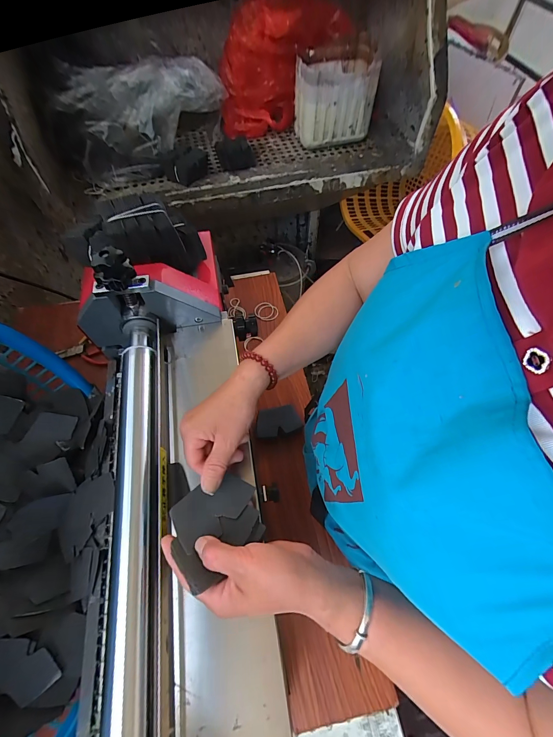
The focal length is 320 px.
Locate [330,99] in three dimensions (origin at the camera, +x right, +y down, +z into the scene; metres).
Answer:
(0.130, -0.649, 0.771)

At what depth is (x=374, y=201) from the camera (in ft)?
4.498

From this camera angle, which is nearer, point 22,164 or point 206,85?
point 22,164

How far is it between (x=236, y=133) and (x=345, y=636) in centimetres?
119.0

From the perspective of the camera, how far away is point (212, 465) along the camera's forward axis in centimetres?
32.2

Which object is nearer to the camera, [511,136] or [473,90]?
[511,136]

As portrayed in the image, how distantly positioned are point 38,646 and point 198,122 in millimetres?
1211

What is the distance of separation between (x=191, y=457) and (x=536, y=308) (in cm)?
30.8

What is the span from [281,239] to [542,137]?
4.691 feet

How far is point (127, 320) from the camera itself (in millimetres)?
443

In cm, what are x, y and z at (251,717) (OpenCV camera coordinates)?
(-2.2, 30.9, 27.9)

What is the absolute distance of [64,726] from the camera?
0.351m

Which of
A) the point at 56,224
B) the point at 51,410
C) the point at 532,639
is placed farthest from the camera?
the point at 56,224

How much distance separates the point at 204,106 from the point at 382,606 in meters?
1.128

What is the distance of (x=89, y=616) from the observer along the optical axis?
14.07 inches

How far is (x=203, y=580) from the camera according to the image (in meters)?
0.264

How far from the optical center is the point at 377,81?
31.08 inches

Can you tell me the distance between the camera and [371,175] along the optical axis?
0.843m

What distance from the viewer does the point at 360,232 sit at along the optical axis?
1.453 m

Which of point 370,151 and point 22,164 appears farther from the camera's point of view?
point 370,151

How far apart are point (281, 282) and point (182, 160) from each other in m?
0.575

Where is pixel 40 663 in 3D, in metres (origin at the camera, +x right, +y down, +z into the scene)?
(-0.274, 0.342, 0.367)

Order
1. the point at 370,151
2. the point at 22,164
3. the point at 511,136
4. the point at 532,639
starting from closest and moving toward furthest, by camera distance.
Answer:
the point at 532,639, the point at 511,136, the point at 22,164, the point at 370,151
